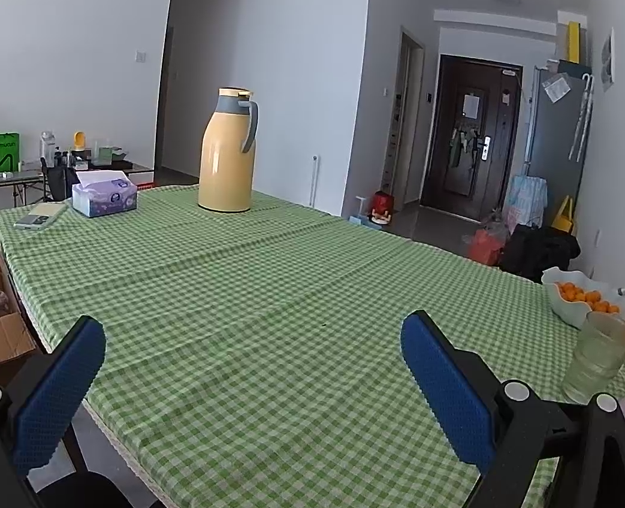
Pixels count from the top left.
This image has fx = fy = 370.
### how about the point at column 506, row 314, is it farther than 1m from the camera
No.

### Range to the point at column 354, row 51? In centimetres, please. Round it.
Looks like 284cm.

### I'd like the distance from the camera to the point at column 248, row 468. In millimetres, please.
The point at column 248, row 468 sits about 263mm away.

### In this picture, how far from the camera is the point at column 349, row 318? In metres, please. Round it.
About 0.52m from the camera.

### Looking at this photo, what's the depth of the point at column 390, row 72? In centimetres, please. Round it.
Maybe 334cm.

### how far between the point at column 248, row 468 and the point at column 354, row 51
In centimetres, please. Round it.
My estimate is 323cm.

